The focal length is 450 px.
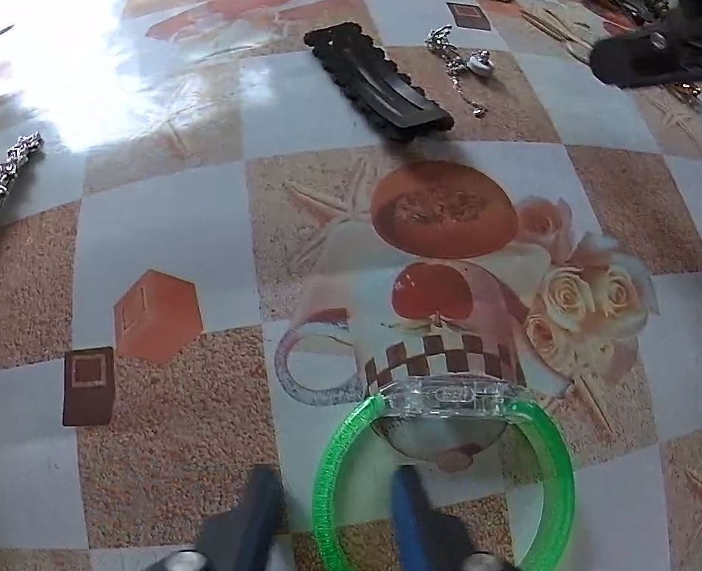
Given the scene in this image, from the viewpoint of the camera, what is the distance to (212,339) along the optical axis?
0.442ft

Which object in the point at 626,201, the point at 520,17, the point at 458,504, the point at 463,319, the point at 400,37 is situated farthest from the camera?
the point at 520,17

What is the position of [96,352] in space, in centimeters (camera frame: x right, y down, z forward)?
(-8.3, 1.9, 13.1)

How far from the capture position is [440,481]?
0.399ft

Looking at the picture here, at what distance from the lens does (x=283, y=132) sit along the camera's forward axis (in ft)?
0.55

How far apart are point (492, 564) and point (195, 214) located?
0.454ft

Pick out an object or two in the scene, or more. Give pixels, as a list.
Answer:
- glossy green plastic bangle [445,507]

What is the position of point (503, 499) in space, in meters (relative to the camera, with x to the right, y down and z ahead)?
(0.047, 0.063, 0.120)

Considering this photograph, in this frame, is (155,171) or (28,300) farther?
(155,171)

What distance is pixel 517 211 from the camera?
0.526 ft

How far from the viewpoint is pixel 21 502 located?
0.356ft

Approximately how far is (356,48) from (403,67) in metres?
0.02

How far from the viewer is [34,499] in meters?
0.11

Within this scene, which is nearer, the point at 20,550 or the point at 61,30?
the point at 20,550

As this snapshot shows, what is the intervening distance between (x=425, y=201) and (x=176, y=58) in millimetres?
137

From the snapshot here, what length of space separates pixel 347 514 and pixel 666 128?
0.25m

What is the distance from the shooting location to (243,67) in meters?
0.18

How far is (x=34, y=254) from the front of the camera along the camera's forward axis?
14.3 centimetres
